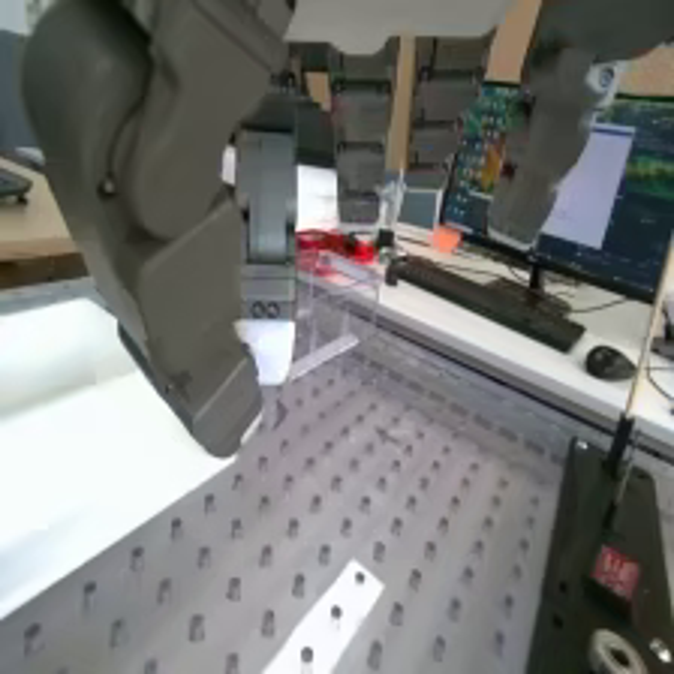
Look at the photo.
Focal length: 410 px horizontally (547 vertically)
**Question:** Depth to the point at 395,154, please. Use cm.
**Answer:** about 307.4 cm

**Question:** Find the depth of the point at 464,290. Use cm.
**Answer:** about 99.7 cm

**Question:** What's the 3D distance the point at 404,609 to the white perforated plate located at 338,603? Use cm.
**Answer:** about 3.7 cm

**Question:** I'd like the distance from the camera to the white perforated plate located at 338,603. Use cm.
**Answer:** about 22.4 cm

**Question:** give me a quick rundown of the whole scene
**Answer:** Dark grey gripper parts reach in from the top over a grey surface dotted with rows of holes, with a big white object on the left and a black plate on the right. Behind it is a white desk with a keyboard, a mouse and lit screens. There's also something bright red and a small orange item on the desk.

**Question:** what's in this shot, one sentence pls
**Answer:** A dark grey robot gripper hangs over a grey surface full of holes, with a computer desk behind it.

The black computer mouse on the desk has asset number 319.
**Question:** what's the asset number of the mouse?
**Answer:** The mouse's asset number is 319.

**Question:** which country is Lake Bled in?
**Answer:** Lake Bled is in Slovenia.

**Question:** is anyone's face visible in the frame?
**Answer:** No, no face is visible.

